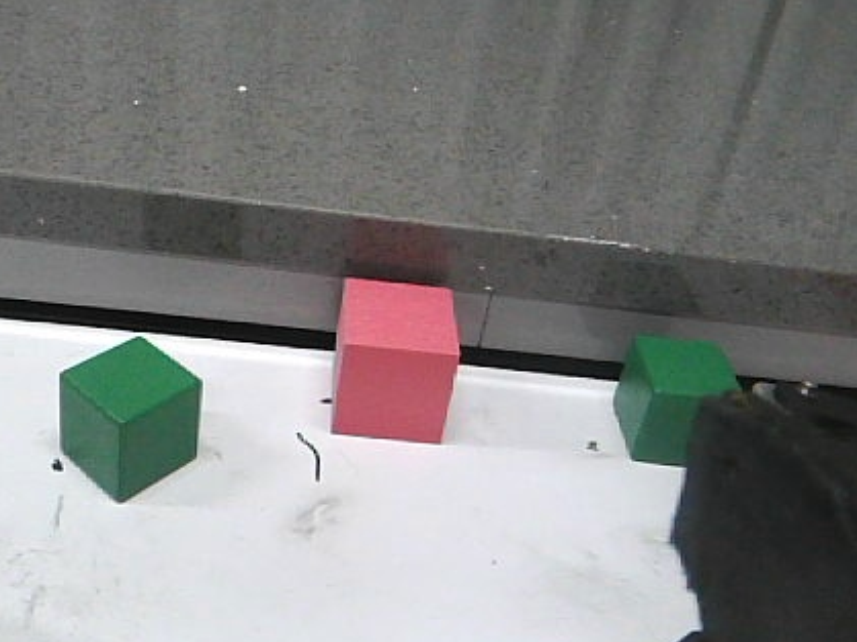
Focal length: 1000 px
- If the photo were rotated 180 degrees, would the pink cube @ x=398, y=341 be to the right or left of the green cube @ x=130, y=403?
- left
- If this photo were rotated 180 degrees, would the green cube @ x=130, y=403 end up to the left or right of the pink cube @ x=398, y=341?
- right
